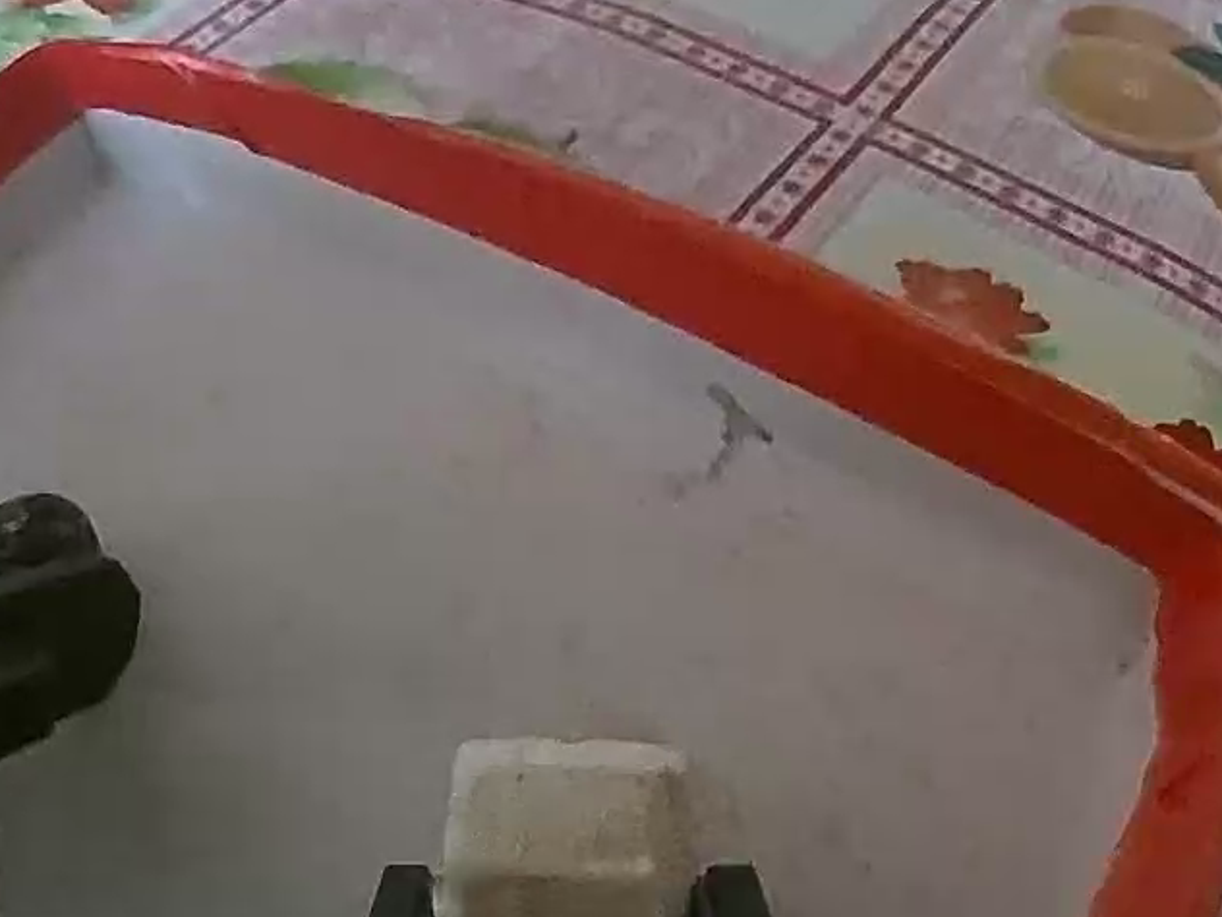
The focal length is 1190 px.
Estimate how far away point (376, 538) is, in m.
0.154
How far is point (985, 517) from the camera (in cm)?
14.5
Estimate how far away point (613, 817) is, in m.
0.113
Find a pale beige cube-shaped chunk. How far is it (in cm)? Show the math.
Pixel: (567, 840)
Endpoints: (442, 868), (693, 874)
Size in pixels = sqrt((693 - 442)^2 + (874 - 868)^2) = 251 px
Physical size: about 2.4 cm
Depth = focal length * physical size / size in pixels = 1190 * 2.4 / 251 = 11.4 cm
